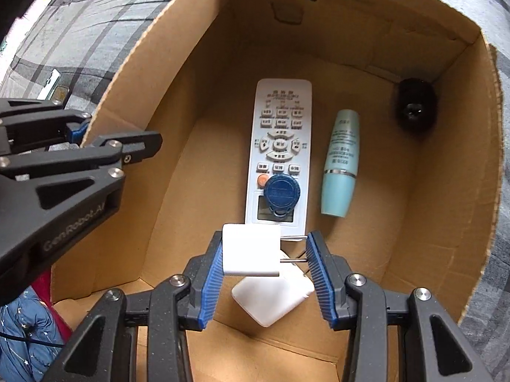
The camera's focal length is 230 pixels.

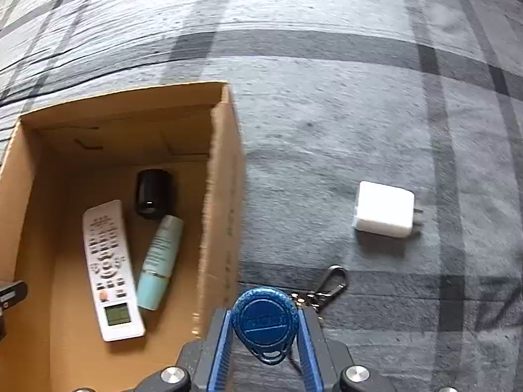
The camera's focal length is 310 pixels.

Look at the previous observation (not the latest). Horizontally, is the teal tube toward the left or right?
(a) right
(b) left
(a)
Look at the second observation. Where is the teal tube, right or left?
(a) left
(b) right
(a)
